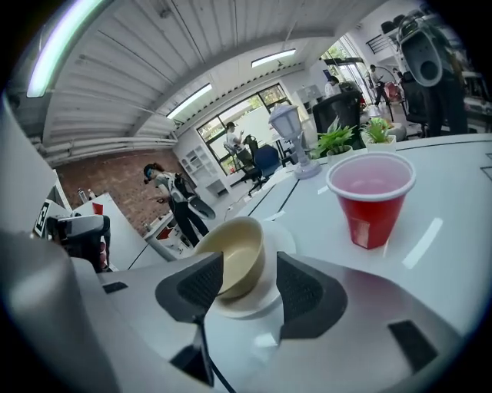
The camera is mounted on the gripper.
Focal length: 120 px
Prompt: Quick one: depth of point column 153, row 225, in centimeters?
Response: It's roughly 186.4 cm from the lens.

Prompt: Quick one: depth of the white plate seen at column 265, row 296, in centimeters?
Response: It's roughly 9.7 cm from the lens.

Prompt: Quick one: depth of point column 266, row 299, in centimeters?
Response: It's roughly 9.3 cm from the lens.

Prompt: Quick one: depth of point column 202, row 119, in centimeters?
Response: It's roughly 348.5 cm from the lens.

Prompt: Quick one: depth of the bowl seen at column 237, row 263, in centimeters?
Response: It's roughly 16.5 cm from the lens.

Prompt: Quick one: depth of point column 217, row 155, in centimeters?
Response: It's roughly 412.4 cm from the lens.

